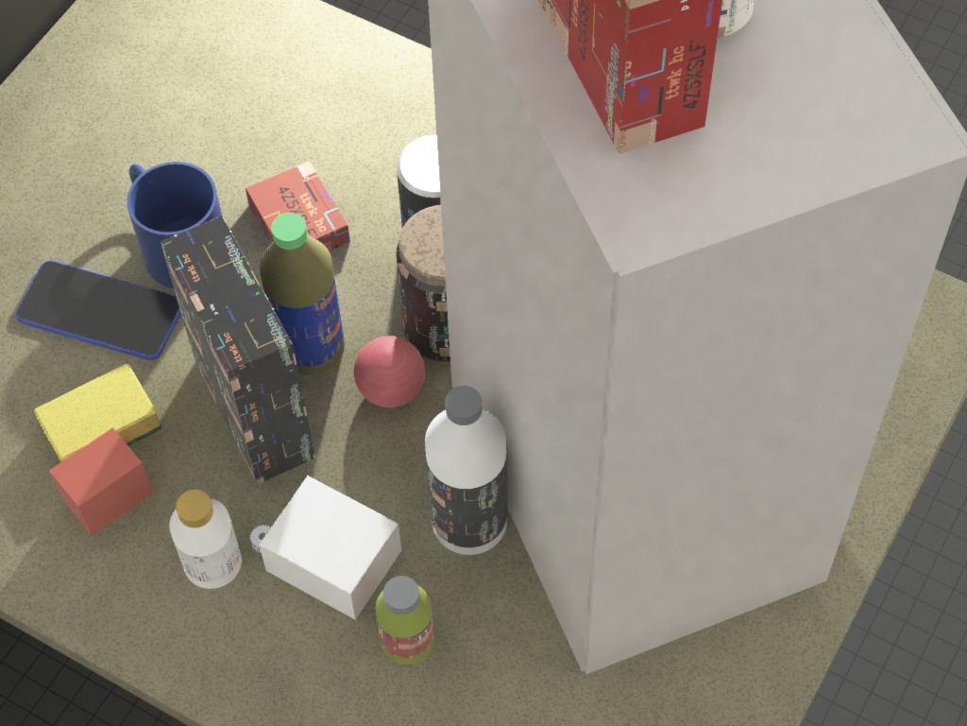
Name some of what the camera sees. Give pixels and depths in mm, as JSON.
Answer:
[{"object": "bottle", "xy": [404, 621], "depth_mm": 1552}, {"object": "block", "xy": [102, 481], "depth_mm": 1648}]

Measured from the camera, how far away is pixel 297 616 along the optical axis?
1644 mm

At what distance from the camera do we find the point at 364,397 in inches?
68.06

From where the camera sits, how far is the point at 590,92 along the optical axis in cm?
113.4

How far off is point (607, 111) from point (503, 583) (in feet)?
2.131

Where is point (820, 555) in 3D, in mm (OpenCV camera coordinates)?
(289, 165, 1592)

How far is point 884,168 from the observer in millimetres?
1110

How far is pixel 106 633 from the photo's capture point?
1.639 metres

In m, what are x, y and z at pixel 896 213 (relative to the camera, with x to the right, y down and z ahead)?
(0.254, -0.092, 1.139)

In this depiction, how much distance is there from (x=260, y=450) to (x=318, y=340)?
0.125 metres

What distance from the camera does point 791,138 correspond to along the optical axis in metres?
1.123

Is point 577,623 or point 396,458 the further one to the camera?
point 396,458

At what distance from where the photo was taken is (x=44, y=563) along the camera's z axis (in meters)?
1.674

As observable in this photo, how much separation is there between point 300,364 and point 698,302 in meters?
0.692

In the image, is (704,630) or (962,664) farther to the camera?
(962,664)

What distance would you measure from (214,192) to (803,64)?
764mm

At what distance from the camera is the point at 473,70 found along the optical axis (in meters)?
1.240

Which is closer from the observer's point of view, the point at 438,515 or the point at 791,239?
the point at 791,239
